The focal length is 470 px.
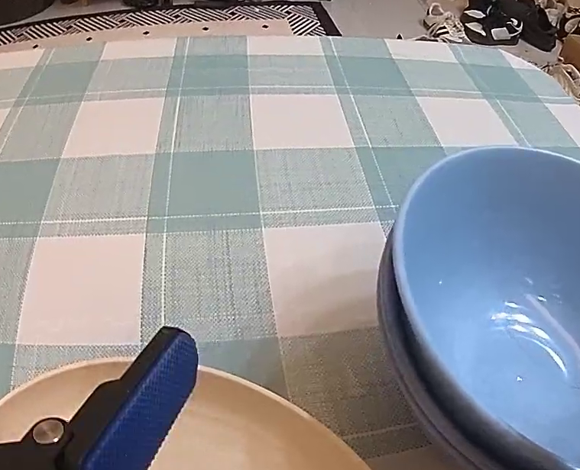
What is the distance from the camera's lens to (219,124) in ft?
1.417

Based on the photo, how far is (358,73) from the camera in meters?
0.509

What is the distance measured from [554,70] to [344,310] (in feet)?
5.493

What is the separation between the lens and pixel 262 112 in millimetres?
449

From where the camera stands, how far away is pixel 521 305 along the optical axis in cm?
25.8

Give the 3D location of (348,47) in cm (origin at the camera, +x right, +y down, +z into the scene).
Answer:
(6.7, -23.2, 54.8)

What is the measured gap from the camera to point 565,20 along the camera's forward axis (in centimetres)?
190.2

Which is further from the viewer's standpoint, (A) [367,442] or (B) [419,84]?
(B) [419,84]

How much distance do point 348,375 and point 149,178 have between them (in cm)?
22.2

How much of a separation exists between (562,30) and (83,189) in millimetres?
2368

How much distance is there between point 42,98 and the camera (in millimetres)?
438

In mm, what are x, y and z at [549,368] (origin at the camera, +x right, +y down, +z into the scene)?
(147, 82, 237)

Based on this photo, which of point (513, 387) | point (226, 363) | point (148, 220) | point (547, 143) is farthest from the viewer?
point (547, 143)

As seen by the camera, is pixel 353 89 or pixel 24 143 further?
pixel 353 89

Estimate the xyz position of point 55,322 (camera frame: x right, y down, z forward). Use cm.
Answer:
(-15.7, 5.9, 28.0)

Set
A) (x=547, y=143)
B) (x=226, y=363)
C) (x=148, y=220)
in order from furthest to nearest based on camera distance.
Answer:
(x=547, y=143)
(x=148, y=220)
(x=226, y=363)

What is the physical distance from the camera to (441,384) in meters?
0.151

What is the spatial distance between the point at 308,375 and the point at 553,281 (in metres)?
0.162

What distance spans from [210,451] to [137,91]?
0.367 meters

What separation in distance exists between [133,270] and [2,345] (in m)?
0.111

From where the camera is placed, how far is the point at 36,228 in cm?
32.6

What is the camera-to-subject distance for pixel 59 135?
0.400 m

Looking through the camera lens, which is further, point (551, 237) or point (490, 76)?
point (490, 76)
